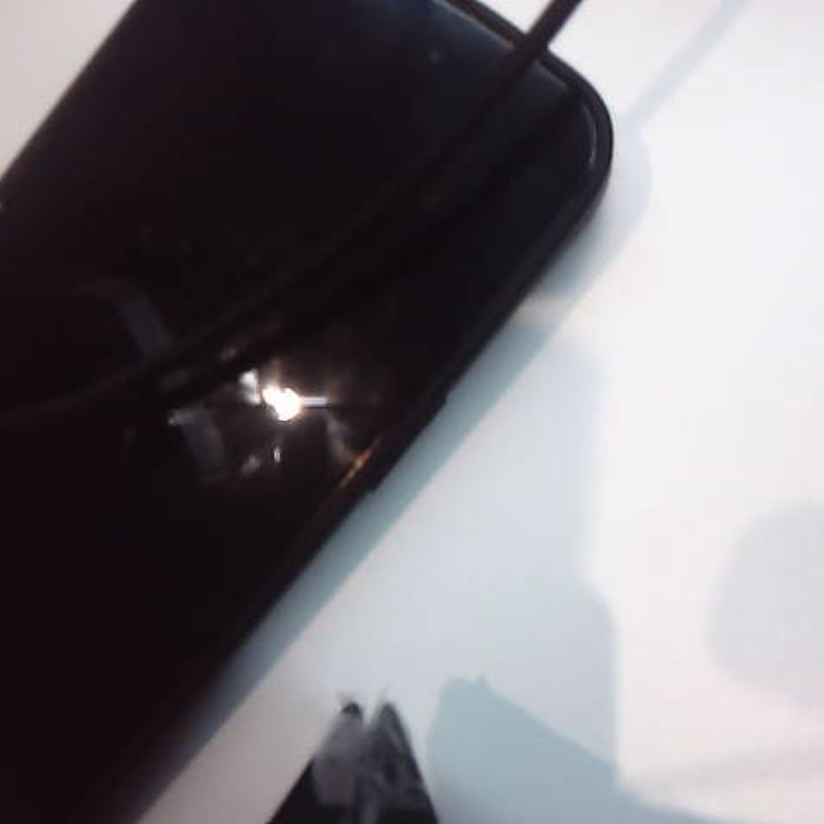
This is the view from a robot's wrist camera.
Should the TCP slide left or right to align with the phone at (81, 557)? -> Left.
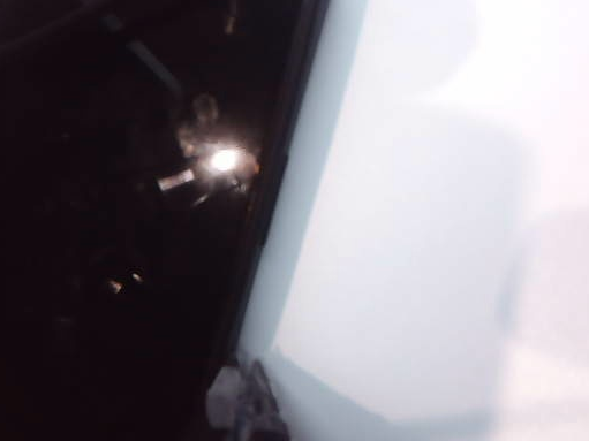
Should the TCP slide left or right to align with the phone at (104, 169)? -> Left.
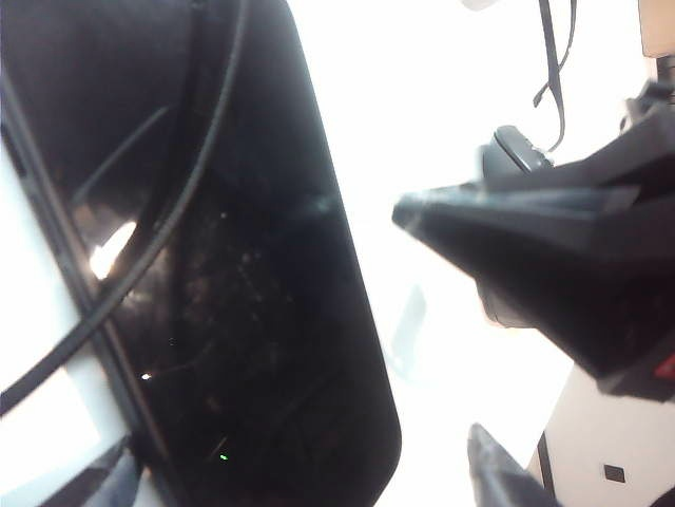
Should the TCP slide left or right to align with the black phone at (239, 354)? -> Left.
